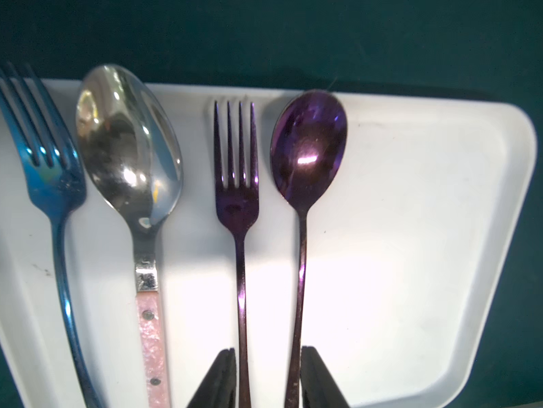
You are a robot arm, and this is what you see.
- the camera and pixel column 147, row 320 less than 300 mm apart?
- yes
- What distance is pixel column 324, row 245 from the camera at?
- 149 mm
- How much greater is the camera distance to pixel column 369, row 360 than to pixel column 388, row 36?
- 58 mm
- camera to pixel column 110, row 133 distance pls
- 96 mm
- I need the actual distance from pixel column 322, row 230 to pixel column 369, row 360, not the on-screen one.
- 119 mm
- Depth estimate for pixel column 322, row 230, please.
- 146 mm
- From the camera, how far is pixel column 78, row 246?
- 123 mm
